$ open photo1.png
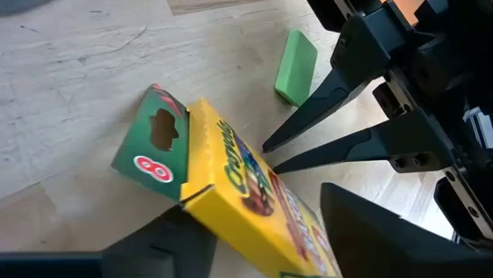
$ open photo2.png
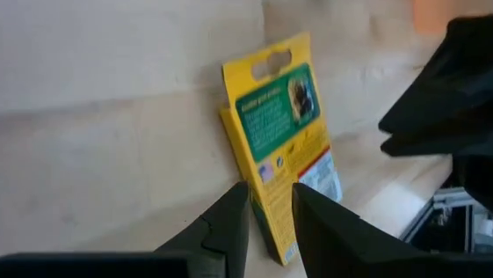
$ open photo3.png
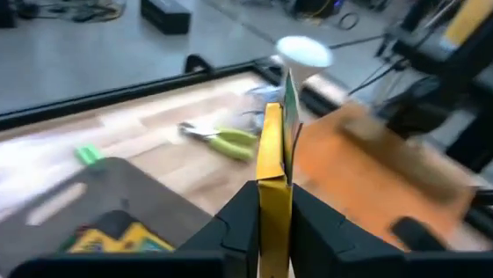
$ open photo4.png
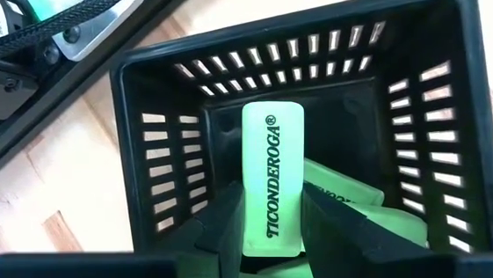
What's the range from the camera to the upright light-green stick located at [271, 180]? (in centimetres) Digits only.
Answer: 9.4
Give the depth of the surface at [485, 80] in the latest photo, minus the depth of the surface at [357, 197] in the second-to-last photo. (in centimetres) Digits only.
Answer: -38.3
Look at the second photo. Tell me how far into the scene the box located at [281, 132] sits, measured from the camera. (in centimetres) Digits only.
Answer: 15.1
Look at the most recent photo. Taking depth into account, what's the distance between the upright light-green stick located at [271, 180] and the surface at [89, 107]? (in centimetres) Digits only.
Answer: 12.7
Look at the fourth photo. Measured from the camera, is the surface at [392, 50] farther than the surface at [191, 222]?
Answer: Yes.
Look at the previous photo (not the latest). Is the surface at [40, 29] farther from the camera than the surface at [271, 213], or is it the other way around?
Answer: surface at [40, 29]
